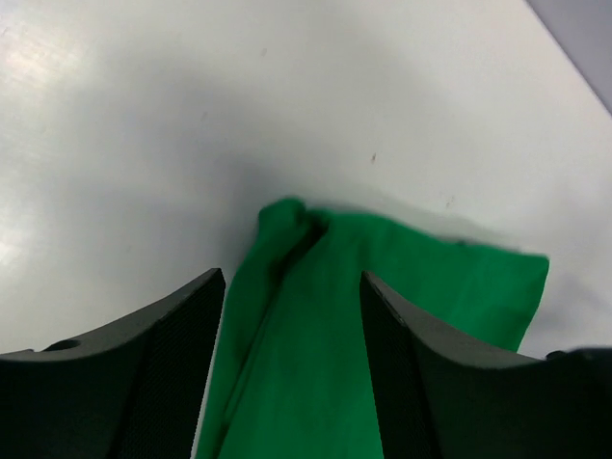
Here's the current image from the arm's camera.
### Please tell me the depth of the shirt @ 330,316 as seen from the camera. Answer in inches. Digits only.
9.7

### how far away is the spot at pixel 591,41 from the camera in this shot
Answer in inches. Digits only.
10.3

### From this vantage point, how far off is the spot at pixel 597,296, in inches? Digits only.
16.4

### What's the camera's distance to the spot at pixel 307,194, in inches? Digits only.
8.6

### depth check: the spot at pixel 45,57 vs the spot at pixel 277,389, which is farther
spot at pixel 277,389

